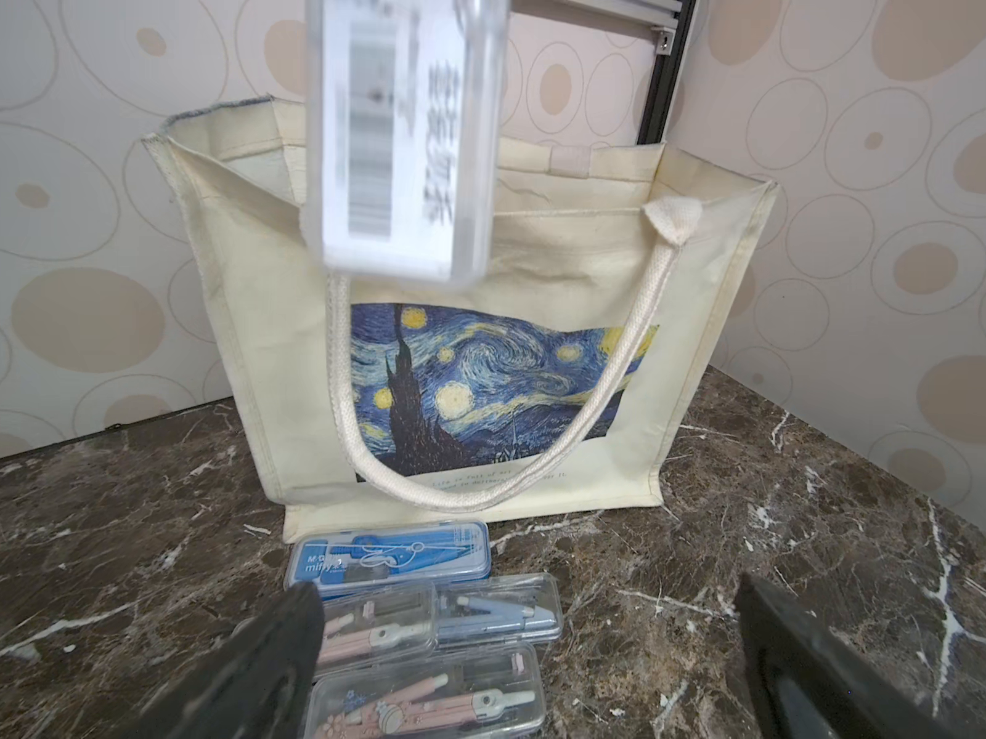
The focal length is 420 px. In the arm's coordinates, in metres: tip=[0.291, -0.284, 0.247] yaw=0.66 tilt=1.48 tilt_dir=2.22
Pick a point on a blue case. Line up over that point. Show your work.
Blue case: at (391, 556)
Going straight down, the gripper lands: below the picture
Offset right in the picture: about -0.088 m
Offset up in the picture: about 0.159 m
Picture right, in the arm's axes = (cos(yaw), sin(yaw)) = (cos(0.66), sin(0.66)) = (0.790, 0.613)
Picture up, in the arm's axes = (-sin(yaw), cos(yaw)) = (-0.613, 0.790)
Move = offset right * picture right + offset up * picture up = -0.088 * (0.790, 0.613) + 0.159 * (-0.613, 0.790) = (-0.167, 0.072) m
Goal = tip + move = (0.291, -0.284) + (-0.167, 0.072) = (0.124, -0.212) m
Length of the move = sqrt((-0.167)^2 + 0.072^2) = 0.182 m
Lined up before moving (within 0.02 m)? 0.182 >= 0.02, so no
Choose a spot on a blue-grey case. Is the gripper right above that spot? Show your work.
Blue-grey case: at (498, 616)
Going straight down, the gripper lands: below the picture
Offset right in the picture: about 0.003 m
Offset up in the picture: about 0.120 m
Picture right, in the arm's axes = (cos(yaw), sin(yaw)) = (cos(0.66), sin(0.66)) = (0.790, 0.613)
Picture up, in the arm's axes = (-sin(yaw), cos(yaw)) = (-0.613, 0.790)
Move = offset right * picture right + offset up * picture up = 0.003 * (0.790, 0.613) + 0.120 * (-0.613, 0.790) = (-0.071, 0.097) m
Goal = tip + move = (0.291, -0.284) + (-0.071, 0.097) = (0.220, -0.187) m
Length of the move = sqrt((-0.071)^2 + 0.097^2) = 0.120 m
Lined up (within 0.02 m)? 0.120 >= 0.02, so no
